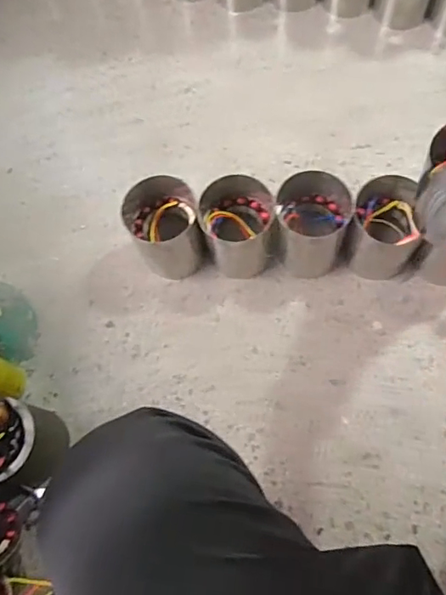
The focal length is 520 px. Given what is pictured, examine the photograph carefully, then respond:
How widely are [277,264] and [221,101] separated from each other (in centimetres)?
37.6

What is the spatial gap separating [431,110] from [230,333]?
0.602m

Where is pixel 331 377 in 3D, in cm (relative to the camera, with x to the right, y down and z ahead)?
(18.1, 13.1, 86.5)

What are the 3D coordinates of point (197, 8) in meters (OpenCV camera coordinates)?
(-0.060, -0.679, 1.181)

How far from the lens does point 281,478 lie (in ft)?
2.693

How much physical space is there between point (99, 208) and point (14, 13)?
58.1 centimetres

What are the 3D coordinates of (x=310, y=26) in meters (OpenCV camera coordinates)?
(0.206, -0.637, 1.179)

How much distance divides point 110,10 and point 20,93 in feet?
0.967

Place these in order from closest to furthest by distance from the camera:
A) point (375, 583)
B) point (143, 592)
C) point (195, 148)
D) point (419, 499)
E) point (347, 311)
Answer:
point (143, 592) → point (375, 583) → point (419, 499) → point (347, 311) → point (195, 148)

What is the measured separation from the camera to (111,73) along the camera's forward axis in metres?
1.104

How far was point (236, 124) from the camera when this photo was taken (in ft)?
3.403

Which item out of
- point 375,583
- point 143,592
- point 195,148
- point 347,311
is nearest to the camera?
point 143,592

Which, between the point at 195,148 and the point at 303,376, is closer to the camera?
the point at 303,376

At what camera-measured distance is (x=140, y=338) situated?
0.917 metres

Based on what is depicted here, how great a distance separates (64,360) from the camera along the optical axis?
35.87 inches

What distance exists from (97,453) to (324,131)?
85.3 centimetres

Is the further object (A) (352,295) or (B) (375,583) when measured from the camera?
(A) (352,295)

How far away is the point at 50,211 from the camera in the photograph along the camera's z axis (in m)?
1.014

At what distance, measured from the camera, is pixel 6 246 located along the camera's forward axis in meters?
0.998

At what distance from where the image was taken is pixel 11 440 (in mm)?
733

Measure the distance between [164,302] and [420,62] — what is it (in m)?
0.768

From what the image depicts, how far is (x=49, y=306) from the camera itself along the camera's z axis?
95.2 centimetres
